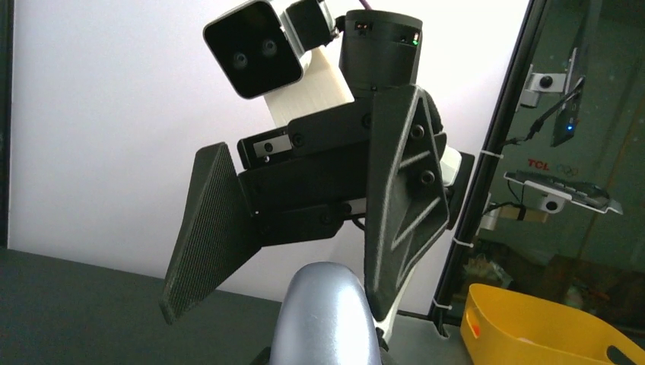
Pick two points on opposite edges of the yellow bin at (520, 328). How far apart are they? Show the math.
Real size ≈ 31.6 cm
Edge pixels: (461, 324), (608, 324)
Size in pixels = 608 - 461 = 147 px
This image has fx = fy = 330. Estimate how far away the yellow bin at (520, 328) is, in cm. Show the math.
Distance from the camera = focal length × real size / size in pixels = 330 × 31.6 / 147 = 70.9 cm
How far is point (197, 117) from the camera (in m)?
0.69
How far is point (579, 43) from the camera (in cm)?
55.8
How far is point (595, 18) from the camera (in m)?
0.51
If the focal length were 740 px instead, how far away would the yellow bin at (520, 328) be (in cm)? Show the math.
Distance from the camera = focal length × real size / size in pixels = 740 × 31.6 / 147 = 159.1 cm
